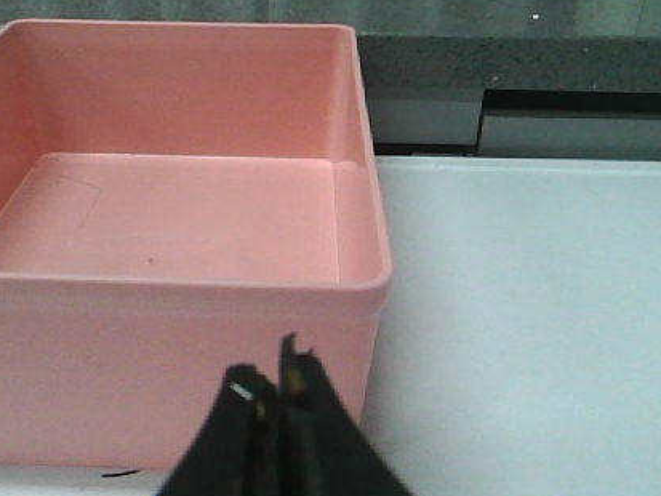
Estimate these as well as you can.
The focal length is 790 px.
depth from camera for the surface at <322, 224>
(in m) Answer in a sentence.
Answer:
The depth of the surface at <322, 224> is 0.50 m.
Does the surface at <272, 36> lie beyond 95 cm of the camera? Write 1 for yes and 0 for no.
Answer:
0
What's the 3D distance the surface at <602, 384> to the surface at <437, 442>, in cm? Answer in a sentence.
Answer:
From the surface at <602, 384> to the surface at <437, 442> it is 9 cm.
